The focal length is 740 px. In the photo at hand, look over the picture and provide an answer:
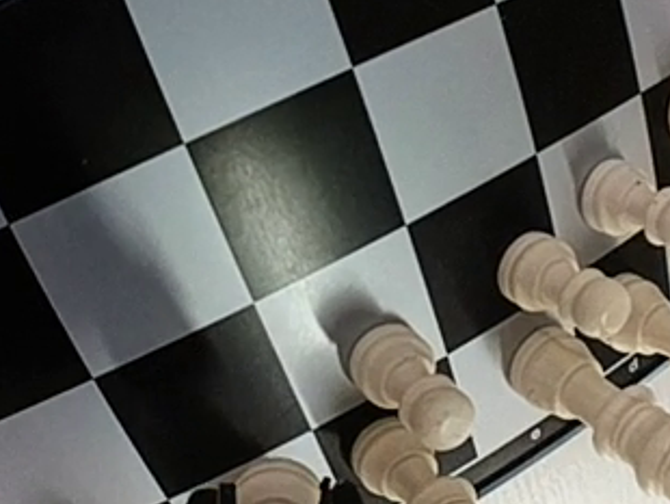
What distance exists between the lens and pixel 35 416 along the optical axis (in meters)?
0.122

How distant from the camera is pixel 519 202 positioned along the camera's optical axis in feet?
0.480

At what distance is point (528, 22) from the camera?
0.134m

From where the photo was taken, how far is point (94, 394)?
4.93 inches

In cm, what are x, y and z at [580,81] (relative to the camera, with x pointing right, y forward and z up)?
(5.1, 14.3, 3.4)

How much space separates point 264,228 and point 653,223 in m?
0.075

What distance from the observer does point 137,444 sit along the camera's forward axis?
0.132 metres

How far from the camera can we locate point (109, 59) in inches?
4.23

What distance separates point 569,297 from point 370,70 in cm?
5.6

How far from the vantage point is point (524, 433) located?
0.557 ft

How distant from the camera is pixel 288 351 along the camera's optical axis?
137 mm

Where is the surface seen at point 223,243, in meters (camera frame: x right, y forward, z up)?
(-0.019, 0.125, 0.001)

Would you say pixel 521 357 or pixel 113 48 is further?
pixel 521 357

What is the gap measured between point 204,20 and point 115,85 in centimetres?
1.8

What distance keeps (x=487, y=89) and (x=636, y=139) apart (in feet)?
0.144

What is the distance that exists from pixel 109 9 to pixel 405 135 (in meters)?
0.057

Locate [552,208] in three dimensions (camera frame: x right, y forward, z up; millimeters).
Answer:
(46, 150, 8)

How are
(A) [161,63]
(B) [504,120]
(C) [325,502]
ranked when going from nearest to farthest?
(C) [325,502] < (A) [161,63] < (B) [504,120]

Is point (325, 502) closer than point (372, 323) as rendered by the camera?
Yes

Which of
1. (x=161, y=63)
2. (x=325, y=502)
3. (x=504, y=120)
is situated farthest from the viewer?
(x=504, y=120)

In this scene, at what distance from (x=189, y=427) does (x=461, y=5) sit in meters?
0.093

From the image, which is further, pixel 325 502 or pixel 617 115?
pixel 617 115

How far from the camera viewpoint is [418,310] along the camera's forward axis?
14.5 cm
